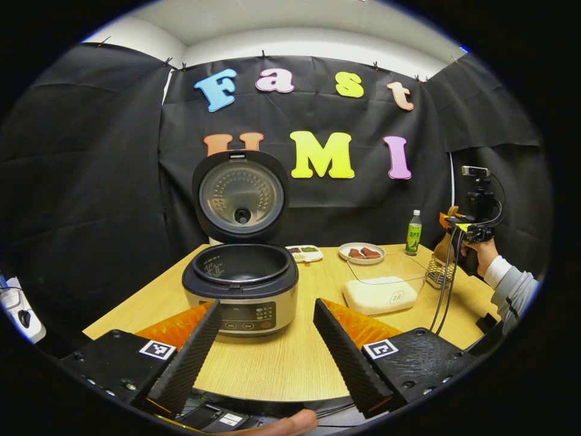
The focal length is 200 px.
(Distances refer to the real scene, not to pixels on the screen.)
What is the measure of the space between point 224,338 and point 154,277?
2.629 feet

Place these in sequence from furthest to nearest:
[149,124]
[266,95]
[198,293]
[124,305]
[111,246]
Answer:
[266,95] > [149,124] > [111,246] > [124,305] > [198,293]

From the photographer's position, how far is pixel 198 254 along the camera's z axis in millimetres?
386

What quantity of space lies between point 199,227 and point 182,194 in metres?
0.23

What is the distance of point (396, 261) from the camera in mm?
682

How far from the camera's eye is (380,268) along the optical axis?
632mm

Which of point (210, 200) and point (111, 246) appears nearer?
point (210, 200)

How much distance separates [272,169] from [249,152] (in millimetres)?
65

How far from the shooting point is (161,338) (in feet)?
0.23

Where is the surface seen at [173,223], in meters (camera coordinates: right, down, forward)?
(-0.648, 0.032, 0.938)

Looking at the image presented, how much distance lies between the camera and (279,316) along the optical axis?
29.5 centimetres

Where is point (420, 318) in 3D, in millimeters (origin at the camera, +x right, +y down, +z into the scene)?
(318, 265, 319)

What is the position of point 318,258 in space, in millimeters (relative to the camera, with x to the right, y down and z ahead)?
(111, 179, 730)

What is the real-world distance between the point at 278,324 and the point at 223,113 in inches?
43.85

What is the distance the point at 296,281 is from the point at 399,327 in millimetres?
277

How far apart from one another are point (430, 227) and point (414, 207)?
0.20m

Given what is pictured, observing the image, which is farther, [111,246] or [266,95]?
[266,95]

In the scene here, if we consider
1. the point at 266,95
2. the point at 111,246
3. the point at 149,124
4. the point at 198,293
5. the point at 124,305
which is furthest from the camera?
the point at 266,95

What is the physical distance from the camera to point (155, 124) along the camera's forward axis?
0.75m

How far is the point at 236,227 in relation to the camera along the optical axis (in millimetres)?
458

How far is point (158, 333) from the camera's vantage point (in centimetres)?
7.4

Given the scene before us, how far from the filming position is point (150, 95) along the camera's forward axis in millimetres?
645

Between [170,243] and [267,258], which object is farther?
[170,243]
